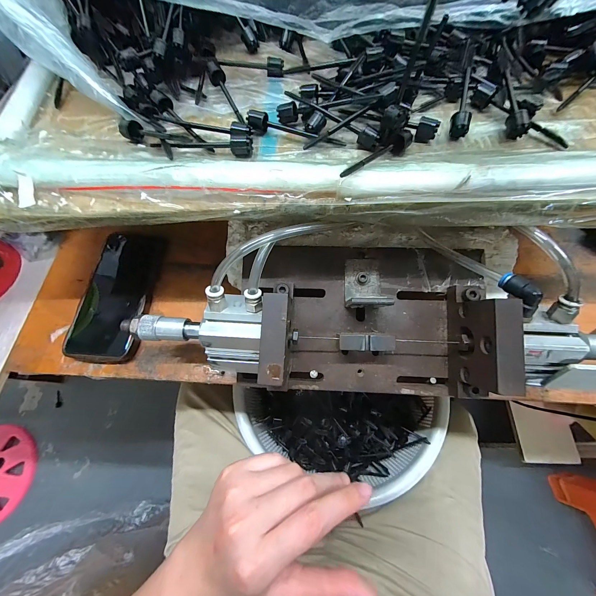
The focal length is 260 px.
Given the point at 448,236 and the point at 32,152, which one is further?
the point at 448,236

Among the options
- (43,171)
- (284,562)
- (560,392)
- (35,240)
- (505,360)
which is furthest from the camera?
(35,240)

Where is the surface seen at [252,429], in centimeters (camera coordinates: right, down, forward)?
(-7.6, 21.8, 43.7)

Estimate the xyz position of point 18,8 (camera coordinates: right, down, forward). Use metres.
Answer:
(-0.212, -0.220, 0.200)

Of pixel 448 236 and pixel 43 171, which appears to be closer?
pixel 43 171

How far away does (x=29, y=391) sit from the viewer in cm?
98.0

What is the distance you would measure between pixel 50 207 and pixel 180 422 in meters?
0.355

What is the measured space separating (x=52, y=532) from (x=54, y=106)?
2.703ft

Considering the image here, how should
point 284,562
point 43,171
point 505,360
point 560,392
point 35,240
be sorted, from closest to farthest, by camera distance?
point 284,562
point 505,360
point 43,171
point 560,392
point 35,240

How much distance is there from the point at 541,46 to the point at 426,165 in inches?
7.74

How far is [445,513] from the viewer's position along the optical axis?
357 mm

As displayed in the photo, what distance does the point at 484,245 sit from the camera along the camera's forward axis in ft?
0.935

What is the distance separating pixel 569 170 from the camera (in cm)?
18.6

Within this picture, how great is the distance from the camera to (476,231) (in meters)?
0.287

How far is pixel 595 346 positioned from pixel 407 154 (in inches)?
8.81

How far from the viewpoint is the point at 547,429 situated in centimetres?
70.1

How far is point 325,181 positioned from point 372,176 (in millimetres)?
34

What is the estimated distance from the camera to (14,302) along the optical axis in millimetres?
338

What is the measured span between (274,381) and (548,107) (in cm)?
33.1

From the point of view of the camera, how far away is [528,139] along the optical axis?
8.61 inches

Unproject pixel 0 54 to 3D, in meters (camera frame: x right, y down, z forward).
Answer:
(-0.315, -0.258, 0.279)

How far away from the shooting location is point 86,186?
21.0 centimetres

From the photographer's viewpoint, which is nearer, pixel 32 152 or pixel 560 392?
pixel 32 152
